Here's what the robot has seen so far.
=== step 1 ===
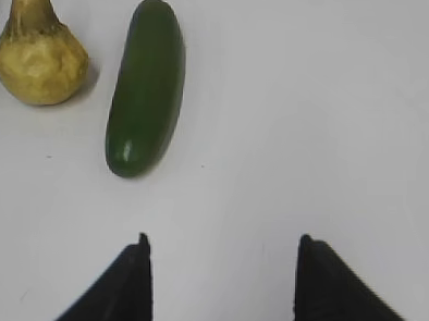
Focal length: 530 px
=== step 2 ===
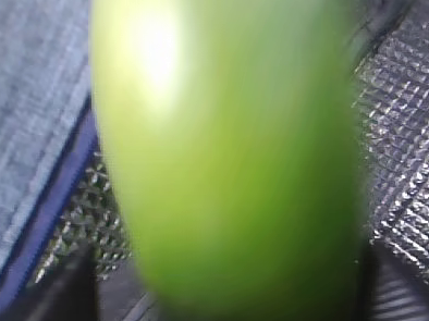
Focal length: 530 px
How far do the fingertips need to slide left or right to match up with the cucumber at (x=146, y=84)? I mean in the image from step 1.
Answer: Left: 5.3 cm
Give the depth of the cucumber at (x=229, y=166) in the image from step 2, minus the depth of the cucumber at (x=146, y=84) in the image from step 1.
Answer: -31.3 cm
